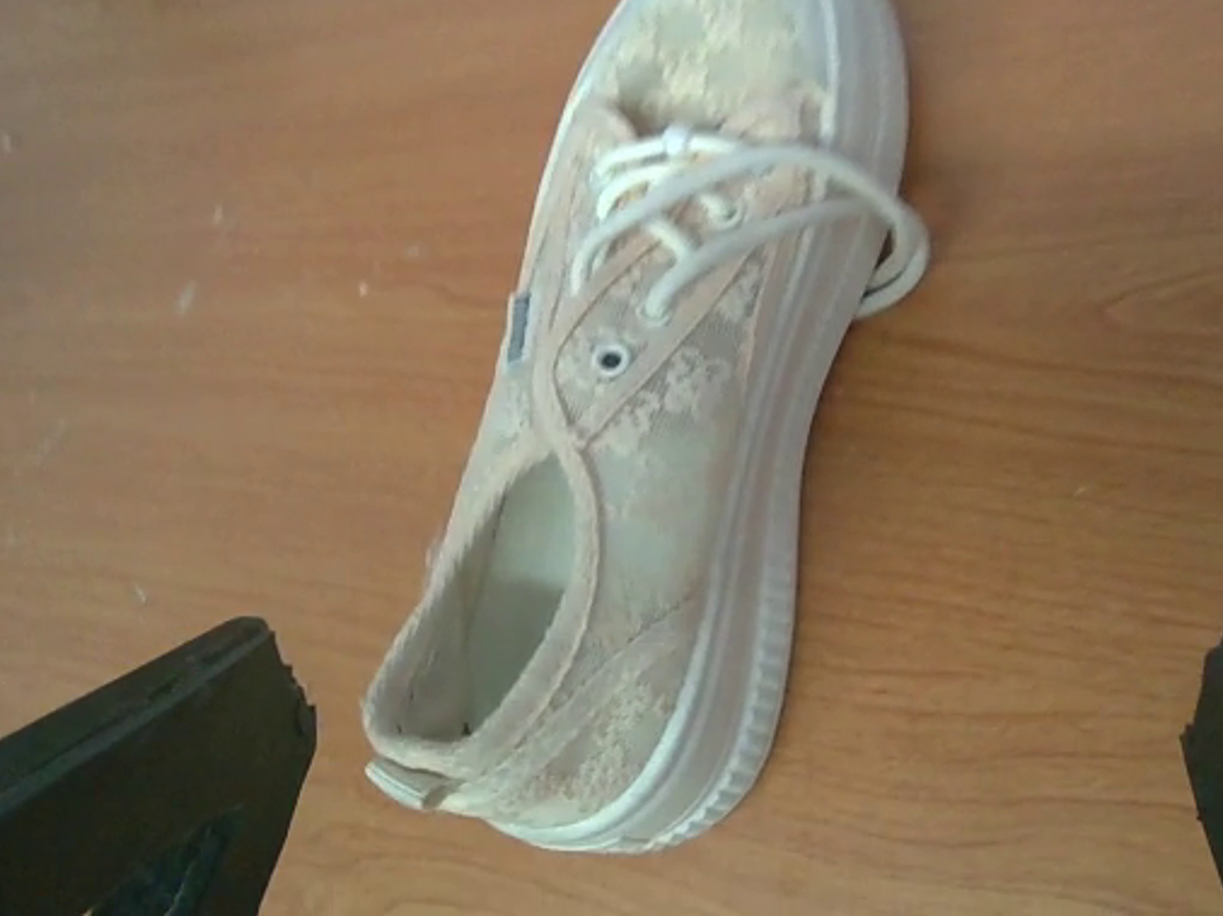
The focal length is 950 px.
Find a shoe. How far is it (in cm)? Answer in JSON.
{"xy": [578, 687], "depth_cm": 18.2}
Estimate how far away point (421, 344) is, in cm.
33.0
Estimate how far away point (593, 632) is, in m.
0.185
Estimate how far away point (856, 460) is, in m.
0.251
